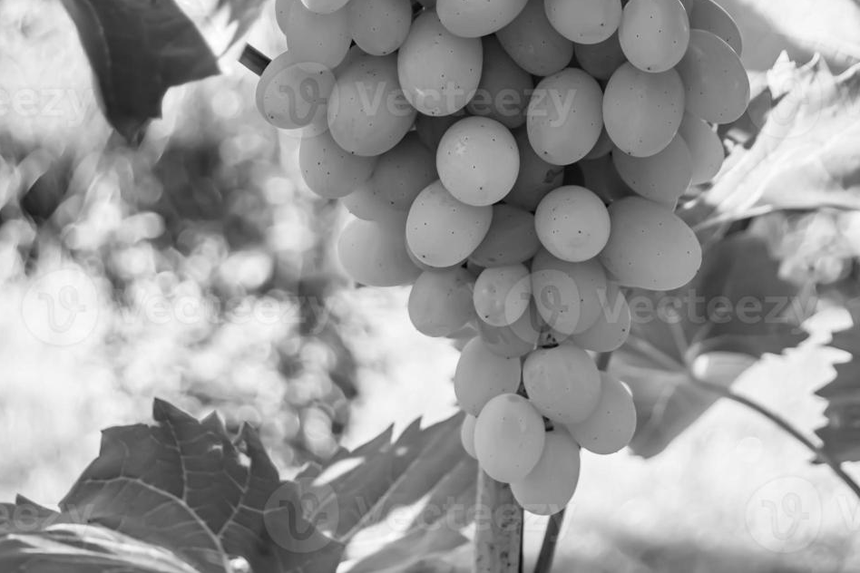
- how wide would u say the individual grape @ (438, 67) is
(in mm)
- 20 millimeters.
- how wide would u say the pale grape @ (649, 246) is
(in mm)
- 21 millimeters.
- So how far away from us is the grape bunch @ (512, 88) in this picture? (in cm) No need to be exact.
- 42 centimeters.
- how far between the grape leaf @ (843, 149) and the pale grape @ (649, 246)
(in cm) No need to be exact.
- 14 centimeters.
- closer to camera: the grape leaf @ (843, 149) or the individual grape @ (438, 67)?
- The individual grape.
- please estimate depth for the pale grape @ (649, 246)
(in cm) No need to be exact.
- 42 centimeters.
